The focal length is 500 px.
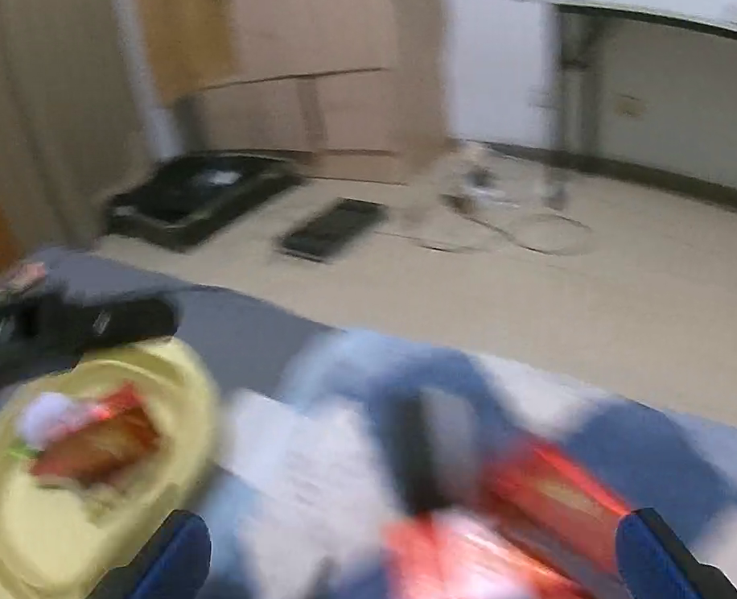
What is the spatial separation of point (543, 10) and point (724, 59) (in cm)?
65.7

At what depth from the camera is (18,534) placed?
0.975 feet

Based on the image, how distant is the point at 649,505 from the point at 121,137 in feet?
7.627

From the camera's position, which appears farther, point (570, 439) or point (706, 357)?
point (706, 357)

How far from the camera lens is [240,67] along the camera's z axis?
1883 mm

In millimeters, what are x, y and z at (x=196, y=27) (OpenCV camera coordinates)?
(-786, -1238, 1916)

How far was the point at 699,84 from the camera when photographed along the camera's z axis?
1.307 metres

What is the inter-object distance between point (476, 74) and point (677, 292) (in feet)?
3.895

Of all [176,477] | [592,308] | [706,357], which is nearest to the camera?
[176,477]

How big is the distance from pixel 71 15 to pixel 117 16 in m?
0.236

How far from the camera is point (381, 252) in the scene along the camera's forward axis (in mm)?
1432

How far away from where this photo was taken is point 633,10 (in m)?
0.974

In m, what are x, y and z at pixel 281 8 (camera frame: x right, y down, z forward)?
(-0.342, -1.088, 1.611)

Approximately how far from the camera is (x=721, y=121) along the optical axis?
4.354 feet

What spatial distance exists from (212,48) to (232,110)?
1.128 ft

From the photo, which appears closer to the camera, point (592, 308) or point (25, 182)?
point (592, 308)

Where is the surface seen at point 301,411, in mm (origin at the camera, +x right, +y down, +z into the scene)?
(-49, 80, 354)

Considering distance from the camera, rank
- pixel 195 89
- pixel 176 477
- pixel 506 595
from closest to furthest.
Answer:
pixel 506 595
pixel 176 477
pixel 195 89

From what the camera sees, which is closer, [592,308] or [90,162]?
[592,308]

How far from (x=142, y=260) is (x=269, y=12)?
103.9 centimetres

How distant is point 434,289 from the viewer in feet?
4.077

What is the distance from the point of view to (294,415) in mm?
352

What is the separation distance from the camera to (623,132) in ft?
5.207
